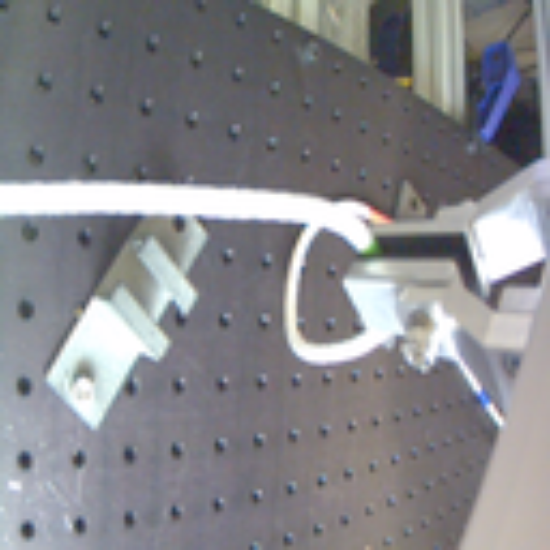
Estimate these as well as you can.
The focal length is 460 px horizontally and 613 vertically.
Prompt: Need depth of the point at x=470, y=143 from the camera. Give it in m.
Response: ~0.389 m

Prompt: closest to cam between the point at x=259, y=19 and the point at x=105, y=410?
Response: The point at x=105, y=410

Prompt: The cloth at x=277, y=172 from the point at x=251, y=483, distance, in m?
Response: No cloth in this image

